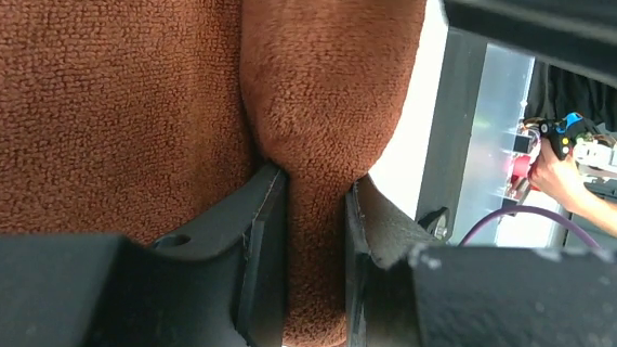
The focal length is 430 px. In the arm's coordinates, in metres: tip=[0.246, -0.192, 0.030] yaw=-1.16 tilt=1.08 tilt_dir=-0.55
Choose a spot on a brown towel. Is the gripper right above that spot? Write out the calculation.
Brown towel: at (118, 129)
Going straight down, the gripper lands at: (270, 147)
Offset right in the image ≈ -0.058 m
Offset up in the image ≈ 0.027 m
Image right, in the arm's axes = (cos(yaw), sin(yaw)) = (cos(-1.16), sin(-1.16)) = (0.399, -0.917)
Image up, in the arm's axes = (-sin(yaw), cos(yaw)) = (0.917, 0.399)
Move = offset right · image right + offset up · image up = -0.058 · (0.399, -0.917) + 0.027 · (0.917, 0.399) = (0.002, 0.064) m
New position = tip + move = (0.246, -0.192) + (0.002, 0.064) = (0.248, -0.128) m
Length of the move = √(0.002² + 0.064²) = 0.064 m
Lined up (within 0.02 m)? 0.064 ≥ 0.02, so no
